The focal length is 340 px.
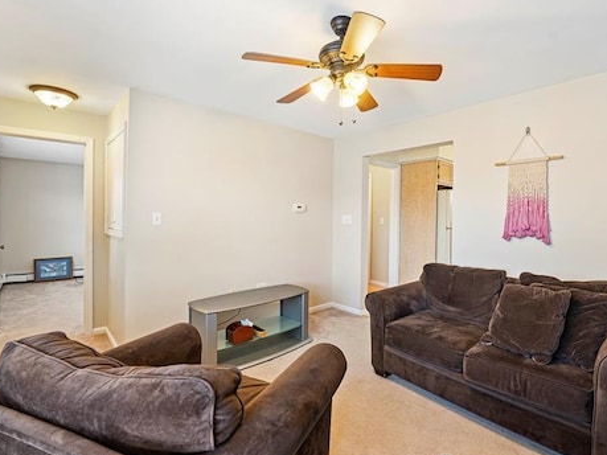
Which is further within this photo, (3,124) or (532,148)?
(3,124)

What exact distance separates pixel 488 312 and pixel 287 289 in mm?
1997

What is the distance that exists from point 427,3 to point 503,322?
1.91 metres

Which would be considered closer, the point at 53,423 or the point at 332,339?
the point at 53,423

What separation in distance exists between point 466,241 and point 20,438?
3.26 meters

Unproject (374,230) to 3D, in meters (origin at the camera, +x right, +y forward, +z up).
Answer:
(1.36, 6.22, -0.06)

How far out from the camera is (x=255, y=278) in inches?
158

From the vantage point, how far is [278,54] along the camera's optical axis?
7.74 feet

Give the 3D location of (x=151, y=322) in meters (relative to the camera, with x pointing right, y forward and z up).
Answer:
(-1.37, 3.32, -0.87)

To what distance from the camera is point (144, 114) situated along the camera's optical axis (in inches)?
126

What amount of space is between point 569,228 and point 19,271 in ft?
27.1

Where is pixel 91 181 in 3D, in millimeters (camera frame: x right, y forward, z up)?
(-2177, 3868, 478)

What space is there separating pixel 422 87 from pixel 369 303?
6.09 ft

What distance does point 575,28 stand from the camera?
5.98 feet

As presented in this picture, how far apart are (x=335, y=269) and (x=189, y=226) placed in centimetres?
206

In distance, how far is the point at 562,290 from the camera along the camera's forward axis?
2000 mm

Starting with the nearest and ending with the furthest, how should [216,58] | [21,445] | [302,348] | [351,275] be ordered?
[21,445]
[216,58]
[302,348]
[351,275]

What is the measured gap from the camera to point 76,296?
5.62 m

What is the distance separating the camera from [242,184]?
3875mm

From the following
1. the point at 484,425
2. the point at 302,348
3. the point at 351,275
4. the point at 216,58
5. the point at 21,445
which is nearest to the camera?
the point at 21,445

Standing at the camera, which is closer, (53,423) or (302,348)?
(53,423)

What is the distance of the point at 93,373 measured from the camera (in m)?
1.02

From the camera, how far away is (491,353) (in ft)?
6.47
